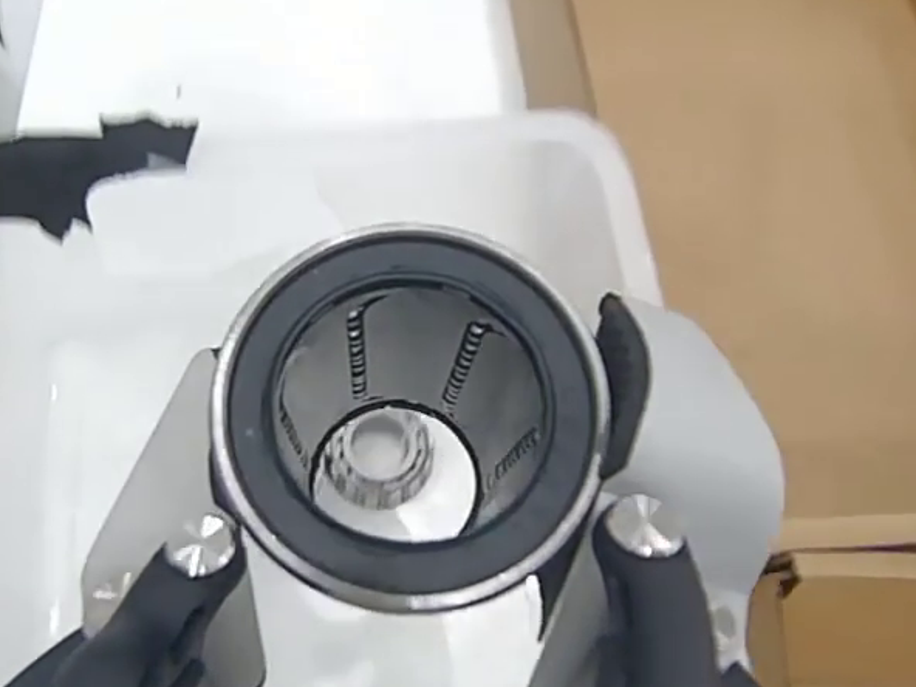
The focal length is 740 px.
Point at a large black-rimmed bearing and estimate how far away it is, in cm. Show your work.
Position in the image: (288, 355)
Endpoints: (212, 420), (607, 420)
Size in the image = 607 - 212 = 395 px
Actual size ≈ 5.0 cm
Depth = focal length * actual size / size in the image = 740 * 5.0 / 395 = 9.4 cm
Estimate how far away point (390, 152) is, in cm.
19.9
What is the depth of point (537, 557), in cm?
8.7
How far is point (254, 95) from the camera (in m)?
0.318
